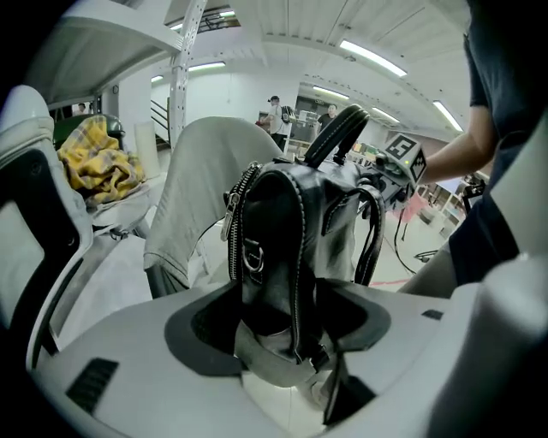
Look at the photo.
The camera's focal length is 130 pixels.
> how far apart pixel (188, 184) and the grey chair @ (201, 184)
41 mm.
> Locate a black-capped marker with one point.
No black-capped marker in view, so I can't say.
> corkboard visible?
Nope.
